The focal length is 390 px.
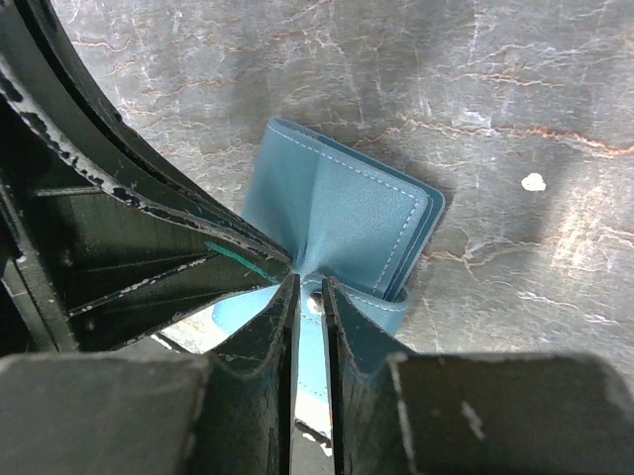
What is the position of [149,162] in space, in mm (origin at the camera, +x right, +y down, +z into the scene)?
(-51, -23, 117)

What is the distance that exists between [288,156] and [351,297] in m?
0.059

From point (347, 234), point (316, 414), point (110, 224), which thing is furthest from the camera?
point (316, 414)

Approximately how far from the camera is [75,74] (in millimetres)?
99

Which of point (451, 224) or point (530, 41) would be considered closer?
point (530, 41)

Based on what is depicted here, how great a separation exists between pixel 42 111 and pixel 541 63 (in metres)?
0.138

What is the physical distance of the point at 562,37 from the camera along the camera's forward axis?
119mm

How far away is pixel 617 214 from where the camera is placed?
0.401 ft

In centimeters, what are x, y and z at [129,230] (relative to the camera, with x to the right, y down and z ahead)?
(-5.5, -0.3, 11.5)

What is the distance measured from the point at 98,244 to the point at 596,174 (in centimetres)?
15.6

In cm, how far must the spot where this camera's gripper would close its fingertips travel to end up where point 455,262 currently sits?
5.7

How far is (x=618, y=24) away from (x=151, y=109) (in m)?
0.201

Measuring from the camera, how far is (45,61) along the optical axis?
0.274 ft

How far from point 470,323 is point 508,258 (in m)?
0.030

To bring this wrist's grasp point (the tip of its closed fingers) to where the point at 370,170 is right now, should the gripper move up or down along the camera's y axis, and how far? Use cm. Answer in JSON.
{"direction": "up", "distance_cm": 4.2}

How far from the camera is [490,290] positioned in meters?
0.146

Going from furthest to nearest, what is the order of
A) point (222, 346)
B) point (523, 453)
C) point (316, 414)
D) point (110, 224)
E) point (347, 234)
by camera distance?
point (316, 414)
point (347, 234)
point (110, 224)
point (222, 346)
point (523, 453)

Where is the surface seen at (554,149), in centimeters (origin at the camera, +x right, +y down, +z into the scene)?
(7.9, -2.9, 12.6)

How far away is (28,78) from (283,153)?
89 millimetres

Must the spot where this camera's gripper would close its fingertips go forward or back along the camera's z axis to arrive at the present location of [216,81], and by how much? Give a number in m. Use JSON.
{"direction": "forward", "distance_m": 0.034}

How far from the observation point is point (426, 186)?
0.145m

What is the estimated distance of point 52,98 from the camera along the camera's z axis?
8.1 centimetres

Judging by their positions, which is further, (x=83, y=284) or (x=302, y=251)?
(x=302, y=251)

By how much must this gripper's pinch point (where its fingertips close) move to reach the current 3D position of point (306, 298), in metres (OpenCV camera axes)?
(-0.001, 0.007, 0.009)

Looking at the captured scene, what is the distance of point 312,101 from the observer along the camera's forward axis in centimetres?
16.3

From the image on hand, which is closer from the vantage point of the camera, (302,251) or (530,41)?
(530,41)

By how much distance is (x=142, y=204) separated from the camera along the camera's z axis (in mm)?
102
